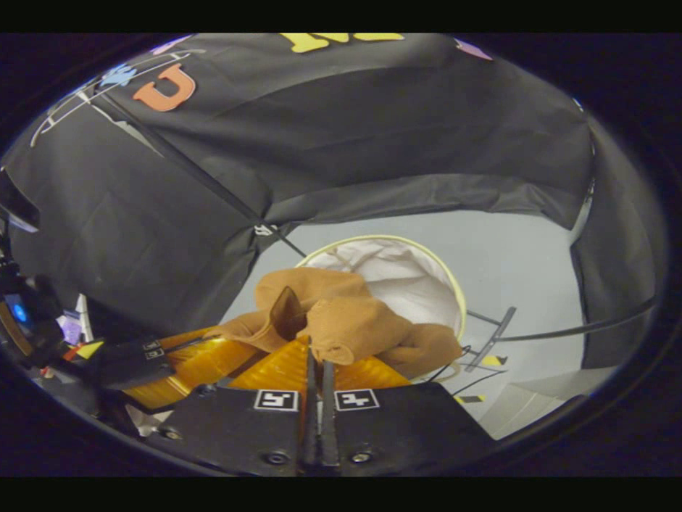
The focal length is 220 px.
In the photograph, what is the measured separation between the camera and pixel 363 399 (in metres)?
0.064

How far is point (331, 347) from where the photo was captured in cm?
10.8

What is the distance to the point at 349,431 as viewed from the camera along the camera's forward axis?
0.151 ft

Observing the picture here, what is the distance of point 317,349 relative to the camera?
0.356ft

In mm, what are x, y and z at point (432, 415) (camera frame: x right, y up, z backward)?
(36, -62, -50)

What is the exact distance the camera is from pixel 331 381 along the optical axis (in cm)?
8.5

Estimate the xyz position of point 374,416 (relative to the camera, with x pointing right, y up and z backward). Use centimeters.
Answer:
(1.4, -6.1, -5.4)

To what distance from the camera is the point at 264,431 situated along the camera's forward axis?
0.137 ft

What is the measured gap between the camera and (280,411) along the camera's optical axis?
0.054 m

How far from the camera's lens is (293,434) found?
0.140 feet

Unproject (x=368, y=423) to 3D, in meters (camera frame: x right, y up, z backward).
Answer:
(0.012, -0.061, -0.050)

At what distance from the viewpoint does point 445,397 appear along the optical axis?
0.196ft
